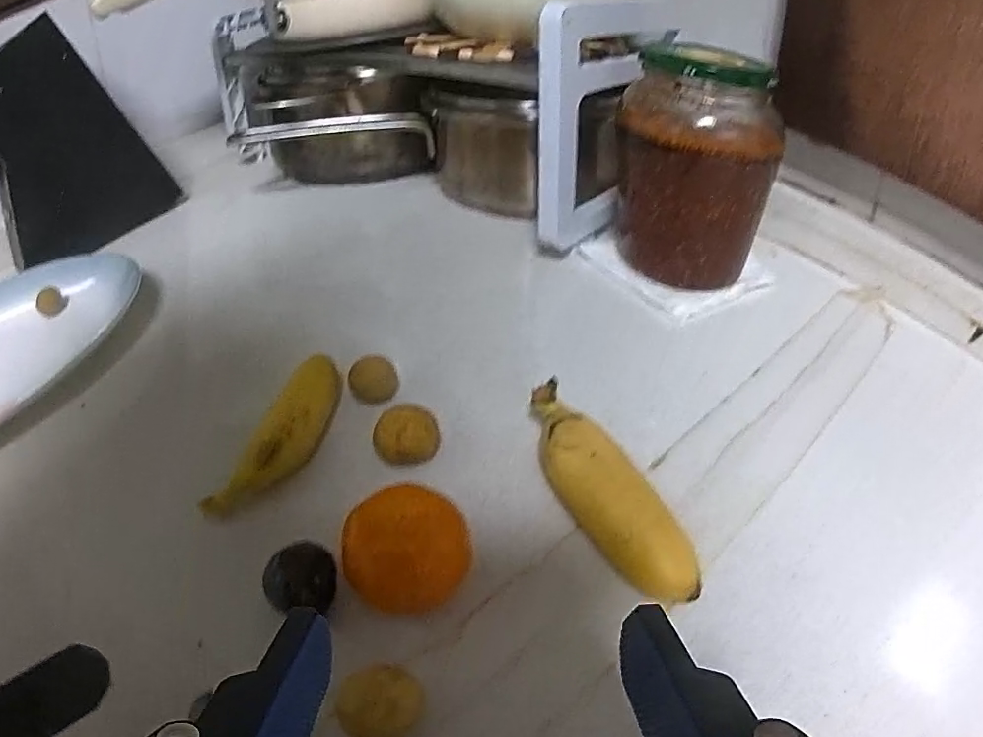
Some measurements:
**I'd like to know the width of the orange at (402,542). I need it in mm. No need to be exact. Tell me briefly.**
About 44 mm, judging by the image.

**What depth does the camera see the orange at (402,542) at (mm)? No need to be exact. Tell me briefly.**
199 mm.

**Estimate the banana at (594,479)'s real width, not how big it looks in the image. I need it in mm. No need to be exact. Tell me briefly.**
Roughly 31 mm.

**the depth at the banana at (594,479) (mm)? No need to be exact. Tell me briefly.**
Around 225 mm.

